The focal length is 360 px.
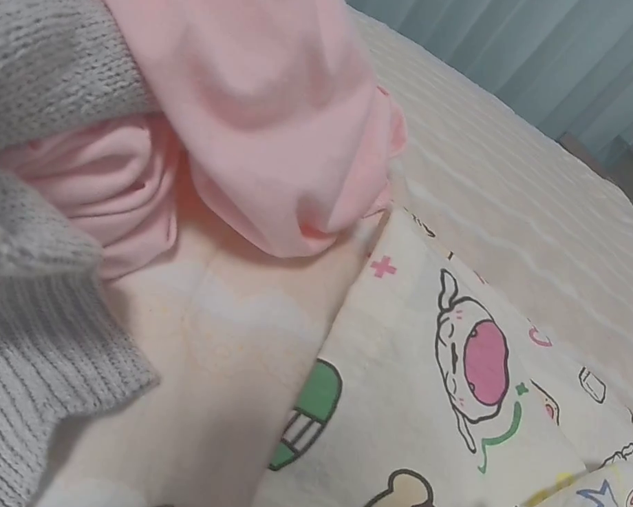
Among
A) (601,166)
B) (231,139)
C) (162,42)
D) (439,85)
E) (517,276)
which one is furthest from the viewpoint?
(601,166)

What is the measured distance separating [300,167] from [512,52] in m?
1.312

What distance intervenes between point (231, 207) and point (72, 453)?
3.31 inches

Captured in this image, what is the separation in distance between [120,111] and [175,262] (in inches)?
2.16

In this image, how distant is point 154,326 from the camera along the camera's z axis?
0.104 meters

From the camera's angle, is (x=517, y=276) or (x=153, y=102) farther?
(x=517, y=276)

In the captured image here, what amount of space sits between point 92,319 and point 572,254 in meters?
0.416

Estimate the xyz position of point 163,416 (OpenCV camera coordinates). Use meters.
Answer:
(-0.043, 0.043, 0.087)

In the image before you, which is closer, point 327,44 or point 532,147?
point 327,44

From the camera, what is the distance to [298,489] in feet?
0.263

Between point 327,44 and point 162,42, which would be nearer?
point 162,42

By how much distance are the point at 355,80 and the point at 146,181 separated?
87 millimetres

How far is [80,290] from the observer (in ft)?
0.278

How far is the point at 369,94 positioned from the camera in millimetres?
147

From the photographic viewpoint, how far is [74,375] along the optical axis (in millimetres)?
79

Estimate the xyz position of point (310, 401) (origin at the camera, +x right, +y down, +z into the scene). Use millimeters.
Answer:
(-2, 44, 101)

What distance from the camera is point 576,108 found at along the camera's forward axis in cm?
115.6

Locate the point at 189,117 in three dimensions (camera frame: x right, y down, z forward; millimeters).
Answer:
(-33, -37, 93)

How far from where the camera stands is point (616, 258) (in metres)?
0.459

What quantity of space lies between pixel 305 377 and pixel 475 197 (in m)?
0.245

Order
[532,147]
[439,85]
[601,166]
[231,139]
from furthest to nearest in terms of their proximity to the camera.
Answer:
[601,166]
[532,147]
[439,85]
[231,139]

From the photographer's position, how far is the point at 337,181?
0.434ft

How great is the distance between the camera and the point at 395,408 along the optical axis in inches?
4.31
